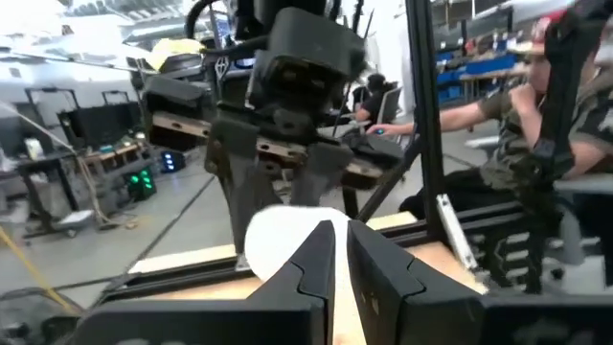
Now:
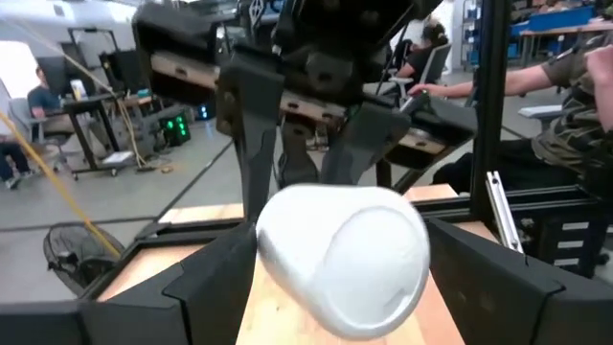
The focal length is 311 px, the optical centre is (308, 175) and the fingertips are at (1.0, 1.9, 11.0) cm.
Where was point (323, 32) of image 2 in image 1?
[285, 94]
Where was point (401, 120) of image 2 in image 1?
[346, 153]
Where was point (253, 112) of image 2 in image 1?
[235, 154]
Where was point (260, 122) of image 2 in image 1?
[241, 161]
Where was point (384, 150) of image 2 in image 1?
[337, 176]
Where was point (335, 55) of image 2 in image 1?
[295, 109]
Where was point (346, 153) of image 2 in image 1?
[308, 181]
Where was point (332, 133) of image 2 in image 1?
[297, 166]
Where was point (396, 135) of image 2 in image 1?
[343, 164]
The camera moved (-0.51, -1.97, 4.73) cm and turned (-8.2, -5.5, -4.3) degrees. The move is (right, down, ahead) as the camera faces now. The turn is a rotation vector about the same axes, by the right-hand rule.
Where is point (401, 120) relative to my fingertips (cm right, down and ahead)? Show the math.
Same point in image 1: (346, 153)
Lens distortion: small, but there's too little parallax to triangulate reliably
Estimated depth ≈ 16.1 cm
Right of the camera = (x − centre x) × depth ÷ focal length = (401 − 308) × 16.1 ÷ 311 = 4.8 cm
Down from the camera = (y − centre y) × depth ÷ focal length = (120 − 175) × 16.1 ÷ 311 = -2.8 cm
From the fingertips = (right, down, depth) − fingertips = (4.8, -2.8, 16.1) − (1.0, 1.9, 11.0) = (3.8, -4.7, 5.1) cm
Between the fingers? no
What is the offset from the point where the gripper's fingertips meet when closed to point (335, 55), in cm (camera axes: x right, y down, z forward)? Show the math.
Same point in image 1: (295, 109)
Lens distortion: too large to triangulate
Estimated depth ≈ 15.6 cm
Right of the camera = (x − centre x) × depth ÷ focal length = (335 − 308) × 15.6 ÷ 311 = 1.4 cm
Down from the camera = (y − centre y) × depth ÷ focal length = (55 − 175) × 15.6 ÷ 311 = -6.0 cm
From the fingertips = (right, down, depth) − fingertips = (1.4, -6.0, 15.6) − (1.0, 1.9, 11.0) = (0.4, -7.9, 4.6) cm
Between the fingers? no
